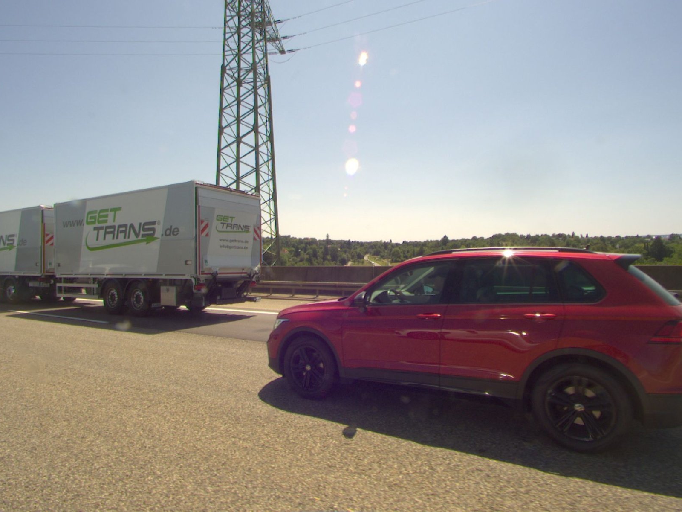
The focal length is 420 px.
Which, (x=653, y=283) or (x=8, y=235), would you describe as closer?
(x=653, y=283)

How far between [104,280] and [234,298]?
544 cm

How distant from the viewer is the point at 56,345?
790 centimetres

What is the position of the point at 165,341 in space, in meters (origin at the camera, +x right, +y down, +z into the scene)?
(-3.54, 1.65, 8.33)

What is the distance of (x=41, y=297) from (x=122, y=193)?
10.9 meters

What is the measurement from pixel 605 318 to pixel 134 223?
12.3 metres

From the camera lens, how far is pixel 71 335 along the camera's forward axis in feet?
29.7

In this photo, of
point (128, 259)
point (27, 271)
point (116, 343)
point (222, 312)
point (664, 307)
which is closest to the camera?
point (664, 307)

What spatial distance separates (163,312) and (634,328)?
12939mm

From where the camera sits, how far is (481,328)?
3760 millimetres

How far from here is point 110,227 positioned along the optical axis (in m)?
13.0

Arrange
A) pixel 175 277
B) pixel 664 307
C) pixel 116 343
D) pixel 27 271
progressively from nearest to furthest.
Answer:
pixel 664 307 < pixel 116 343 < pixel 175 277 < pixel 27 271

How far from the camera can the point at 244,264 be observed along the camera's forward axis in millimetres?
12335

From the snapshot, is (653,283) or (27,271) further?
(27,271)

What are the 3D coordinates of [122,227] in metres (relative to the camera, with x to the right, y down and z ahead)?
(-6.63, -0.83, 12.57)

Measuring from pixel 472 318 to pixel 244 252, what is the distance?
962 centimetres

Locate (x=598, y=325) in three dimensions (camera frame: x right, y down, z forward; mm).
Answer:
(2048, 535, 3364)

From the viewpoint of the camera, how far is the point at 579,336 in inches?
133

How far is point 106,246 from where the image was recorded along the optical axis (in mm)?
13044

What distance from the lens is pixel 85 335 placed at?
9023mm

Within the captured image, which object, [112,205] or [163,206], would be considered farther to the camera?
[112,205]

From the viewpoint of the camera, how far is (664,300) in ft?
10.7

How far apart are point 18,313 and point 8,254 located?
4986mm
